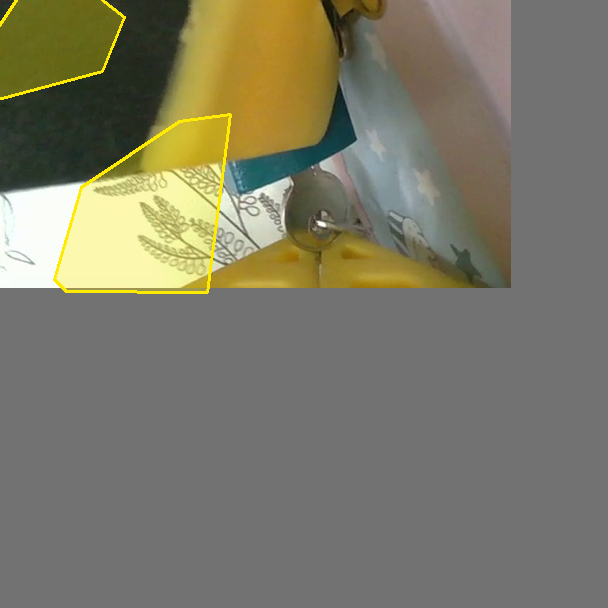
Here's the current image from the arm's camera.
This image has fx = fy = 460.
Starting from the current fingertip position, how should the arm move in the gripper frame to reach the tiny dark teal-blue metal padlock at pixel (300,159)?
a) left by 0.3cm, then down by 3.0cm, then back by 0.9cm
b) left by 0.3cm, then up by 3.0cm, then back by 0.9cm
b) left by 0.3cm, then up by 3.0cm, then back by 0.9cm
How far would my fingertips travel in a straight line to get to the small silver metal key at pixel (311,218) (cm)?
1.6cm
